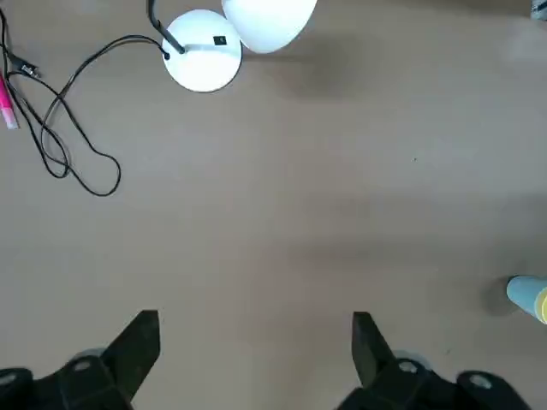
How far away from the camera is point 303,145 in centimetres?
61.6

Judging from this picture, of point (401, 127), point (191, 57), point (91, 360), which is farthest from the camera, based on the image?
point (401, 127)

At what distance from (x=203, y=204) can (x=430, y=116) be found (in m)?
0.454

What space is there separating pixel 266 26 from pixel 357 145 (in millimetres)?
337

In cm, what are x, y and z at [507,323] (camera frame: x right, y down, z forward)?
(47.4, 24.2, 66.2)

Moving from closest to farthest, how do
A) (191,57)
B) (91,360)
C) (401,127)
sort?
(91,360) < (191,57) < (401,127)

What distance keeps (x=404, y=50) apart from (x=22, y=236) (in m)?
0.786

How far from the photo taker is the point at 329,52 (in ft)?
1.971

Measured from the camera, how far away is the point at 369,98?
0.611 meters

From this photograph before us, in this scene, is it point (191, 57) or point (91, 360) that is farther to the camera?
point (191, 57)

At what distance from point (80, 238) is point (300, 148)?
44.5 cm

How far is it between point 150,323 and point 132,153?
0.540 m

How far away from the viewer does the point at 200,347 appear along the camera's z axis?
0.649m

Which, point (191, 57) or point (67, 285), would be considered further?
point (67, 285)

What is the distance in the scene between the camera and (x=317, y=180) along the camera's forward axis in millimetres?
623

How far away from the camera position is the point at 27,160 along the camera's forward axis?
0.604 meters

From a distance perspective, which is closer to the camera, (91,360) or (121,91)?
(91,360)

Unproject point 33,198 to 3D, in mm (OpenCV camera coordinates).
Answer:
(-443, -13, 611)

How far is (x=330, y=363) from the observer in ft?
2.164

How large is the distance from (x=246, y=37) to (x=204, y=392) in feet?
2.109

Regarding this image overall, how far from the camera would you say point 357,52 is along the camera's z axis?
602mm

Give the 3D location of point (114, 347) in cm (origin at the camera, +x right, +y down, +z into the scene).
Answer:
(-5.2, 4.7, 10.8)

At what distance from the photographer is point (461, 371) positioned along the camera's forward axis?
669 millimetres
